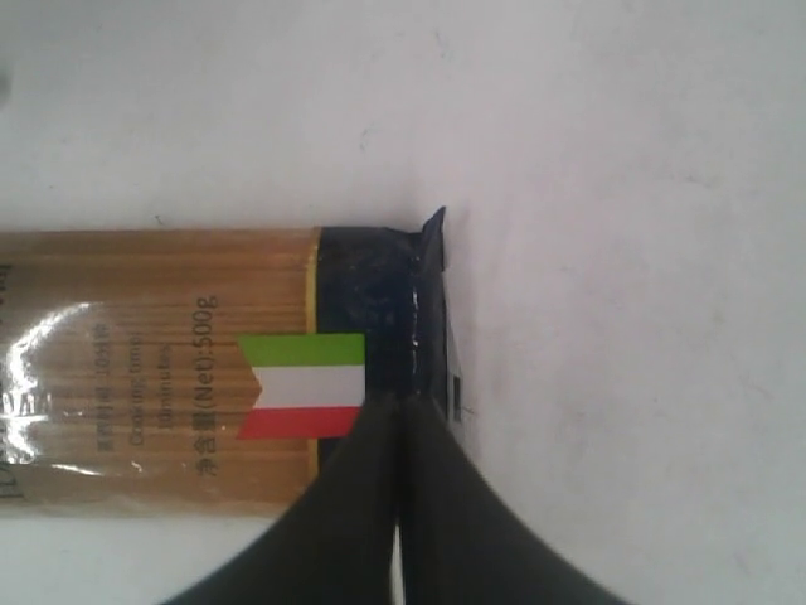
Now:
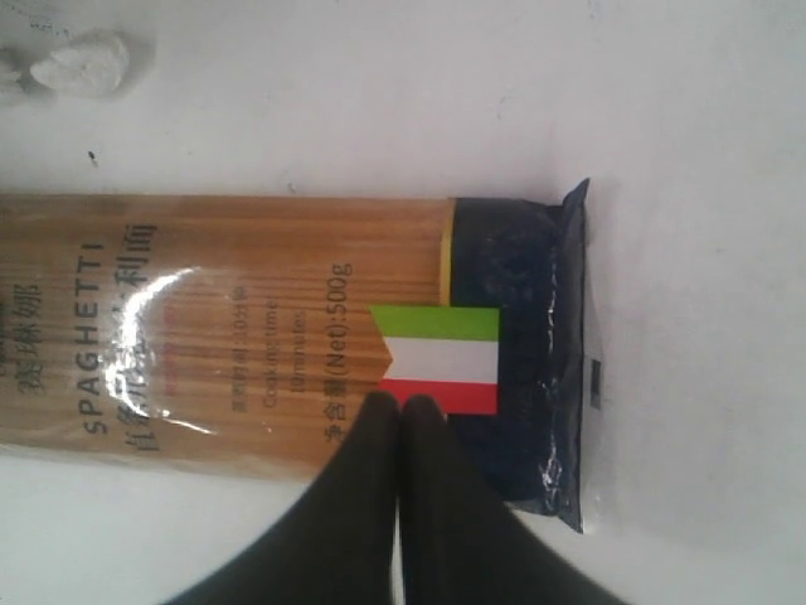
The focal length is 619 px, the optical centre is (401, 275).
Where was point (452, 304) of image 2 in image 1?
[318, 331]
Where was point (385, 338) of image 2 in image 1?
[254, 368]
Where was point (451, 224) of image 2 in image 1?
[316, 254]
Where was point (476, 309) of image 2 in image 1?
[342, 335]
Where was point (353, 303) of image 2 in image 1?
[220, 335]
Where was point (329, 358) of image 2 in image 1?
[197, 392]
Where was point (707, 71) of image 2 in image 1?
[546, 106]
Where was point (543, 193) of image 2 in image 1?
[405, 220]
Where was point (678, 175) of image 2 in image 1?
[525, 202]
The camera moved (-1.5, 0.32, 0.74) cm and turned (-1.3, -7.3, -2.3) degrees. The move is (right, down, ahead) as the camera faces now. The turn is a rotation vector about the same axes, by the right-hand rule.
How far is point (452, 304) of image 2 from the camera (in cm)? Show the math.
Match in image 1: (318, 331)
Lens distortion: small
Without the rotation = (318, 331) rotated by (1.3, 7.3, 2.3) degrees = (396, 315)
Parallax in x = 396 - 452 = -56 px
Pixels from centre = 396 - 401 = -5 px
Depth = (focal length * move right - pixels from centre * move ahead) / parallax = (619 * (-1.5) - (-5) * 0.74) / (-56) = (-928.5 - (-3.7)) / (-56) = -924.8 / (-56) = 16.5 cm
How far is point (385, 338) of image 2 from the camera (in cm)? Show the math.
Match in image 1: (254, 368)
Lens distortion: small
Without the rotation = (254, 368) rotated by (1.3, 7.3, 2.3) degrees = (332, 348)
Parallax in x = 332 - 385 = -53 px
Pixels from centre = 332 - 401 = -69 px
Depth = (focal length * move right - pixels from centre * move ahead) / parallax = (619 * (-1.5) - (-69) * 0.74) / (-53) = (-928.5 - (-51.06)) / (-53) = -877.44 / (-53) = 16.6 cm
